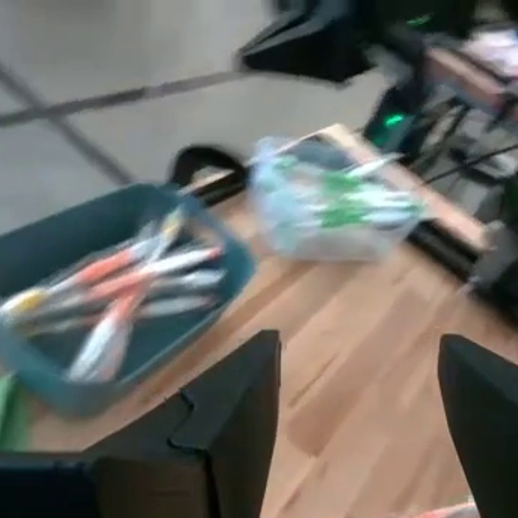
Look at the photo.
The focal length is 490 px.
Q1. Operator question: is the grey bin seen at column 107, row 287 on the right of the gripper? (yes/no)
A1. No

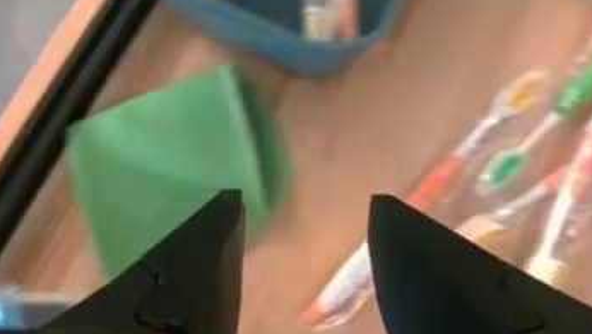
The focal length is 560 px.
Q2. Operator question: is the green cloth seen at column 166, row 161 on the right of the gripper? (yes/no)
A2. No

